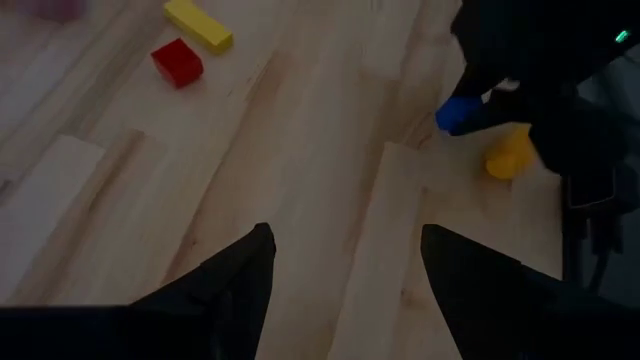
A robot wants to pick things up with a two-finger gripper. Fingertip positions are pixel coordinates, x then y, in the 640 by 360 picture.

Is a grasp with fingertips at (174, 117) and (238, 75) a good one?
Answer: No

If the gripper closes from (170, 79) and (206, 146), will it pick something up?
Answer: No

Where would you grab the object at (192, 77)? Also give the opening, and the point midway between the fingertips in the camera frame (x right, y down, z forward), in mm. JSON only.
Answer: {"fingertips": [[147, 60], [211, 82]], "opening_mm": 64, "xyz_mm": [-137, -107, 309]}

